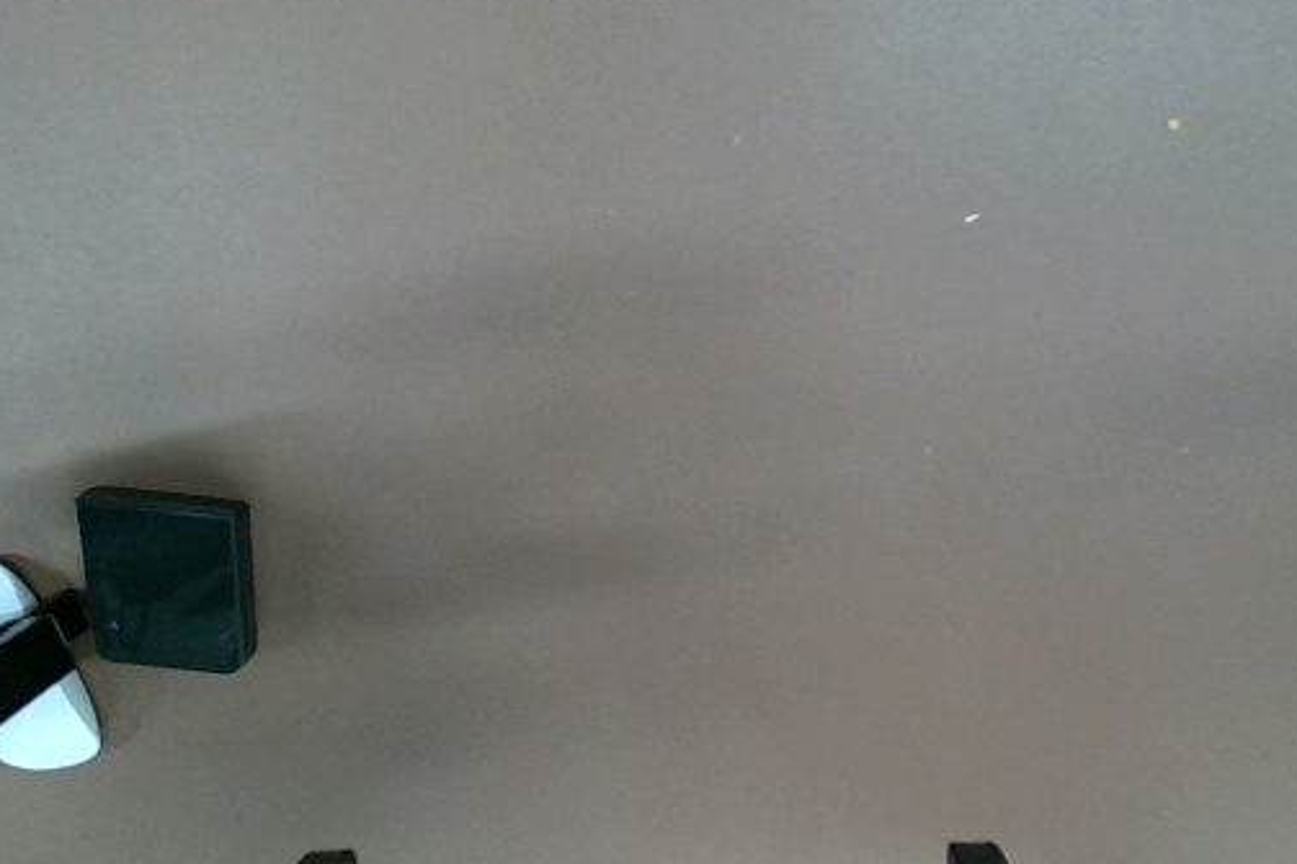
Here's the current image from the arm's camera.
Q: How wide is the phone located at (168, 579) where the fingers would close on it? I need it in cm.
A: 7.6
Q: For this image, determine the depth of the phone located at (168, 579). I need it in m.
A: 0.452
